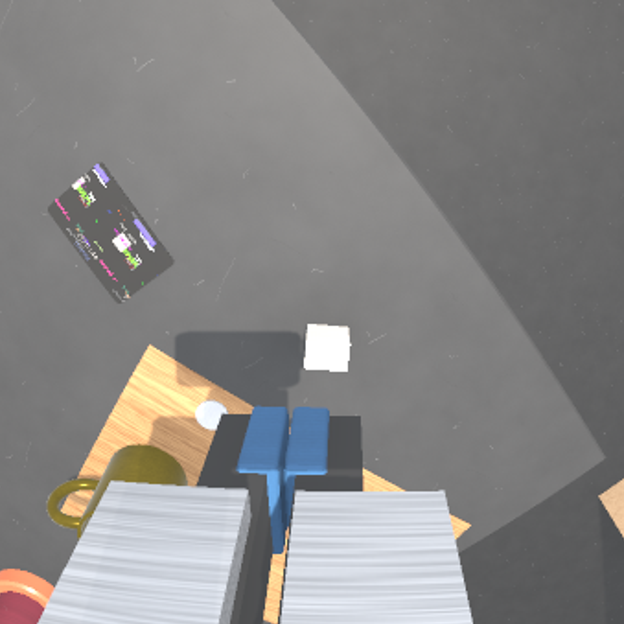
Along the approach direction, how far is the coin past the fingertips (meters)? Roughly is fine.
approx. 0.26 metres
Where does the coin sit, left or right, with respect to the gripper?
left
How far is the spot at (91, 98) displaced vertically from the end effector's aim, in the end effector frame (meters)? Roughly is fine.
up by 0.08 metres
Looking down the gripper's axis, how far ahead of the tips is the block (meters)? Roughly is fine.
approx. 0.24 metres
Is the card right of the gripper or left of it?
left
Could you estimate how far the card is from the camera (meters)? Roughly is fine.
approx. 0.36 metres
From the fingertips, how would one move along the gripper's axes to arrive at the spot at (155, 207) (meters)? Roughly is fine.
left by 0.12 metres, up by 0.00 metres, forward by 0.27 metres
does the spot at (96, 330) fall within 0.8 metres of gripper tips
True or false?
true
